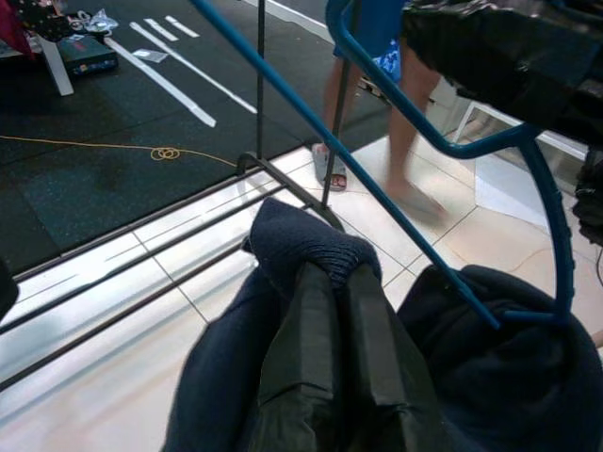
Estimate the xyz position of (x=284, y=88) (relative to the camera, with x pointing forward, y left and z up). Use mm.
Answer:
(173, 10, 62)

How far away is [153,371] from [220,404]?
79.0 cm

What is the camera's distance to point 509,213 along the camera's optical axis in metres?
1.383

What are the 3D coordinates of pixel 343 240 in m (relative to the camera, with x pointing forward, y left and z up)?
(0.097, -0.009, -0.004)

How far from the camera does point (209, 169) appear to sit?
1262mm

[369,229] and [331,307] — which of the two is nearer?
[331,307]

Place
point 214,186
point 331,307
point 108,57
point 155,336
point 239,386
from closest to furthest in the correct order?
1. point 331,307
2. point 239,386
3. point 155,336
4. point 214,186
5. point 108,57

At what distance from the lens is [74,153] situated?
123.3 centimetres

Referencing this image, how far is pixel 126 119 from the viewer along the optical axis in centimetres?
139.4

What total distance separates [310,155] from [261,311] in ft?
4.290

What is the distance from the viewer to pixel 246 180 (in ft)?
4.124

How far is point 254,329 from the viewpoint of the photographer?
126 millimetres

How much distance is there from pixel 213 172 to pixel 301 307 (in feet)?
4.031

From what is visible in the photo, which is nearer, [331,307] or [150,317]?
[331,307]

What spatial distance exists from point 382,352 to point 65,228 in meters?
1.169

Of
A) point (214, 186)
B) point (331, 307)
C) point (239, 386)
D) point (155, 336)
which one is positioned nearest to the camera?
point (331, 307)

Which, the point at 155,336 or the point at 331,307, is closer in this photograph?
the point at 331,307

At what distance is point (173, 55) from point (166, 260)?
1.221 m

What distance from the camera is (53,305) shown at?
2.572ft

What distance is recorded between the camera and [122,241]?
40.67 inches

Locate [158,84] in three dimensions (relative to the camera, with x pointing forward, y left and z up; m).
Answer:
(1.595, 0.619, 0.586)

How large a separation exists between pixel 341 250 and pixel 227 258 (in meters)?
0.976

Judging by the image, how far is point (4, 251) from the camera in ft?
3.138
